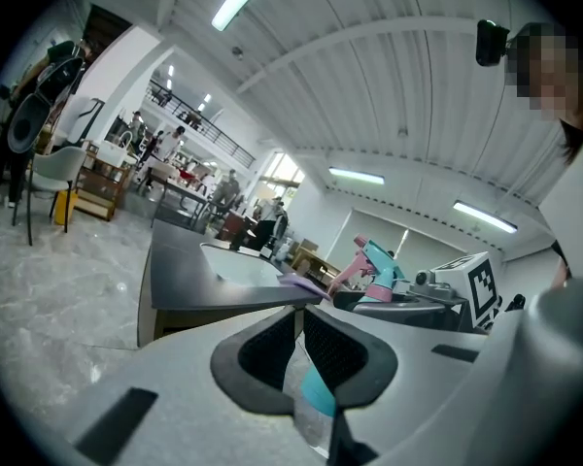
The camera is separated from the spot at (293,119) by 2.43 m.
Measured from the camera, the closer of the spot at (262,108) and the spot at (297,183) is the spot at (262,108).
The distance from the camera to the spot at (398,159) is 1.94 m.
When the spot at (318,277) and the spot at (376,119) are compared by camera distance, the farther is the spot at (318,277).
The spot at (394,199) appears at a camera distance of 3.21 m.
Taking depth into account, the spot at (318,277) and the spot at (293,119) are 3.74 m apart.
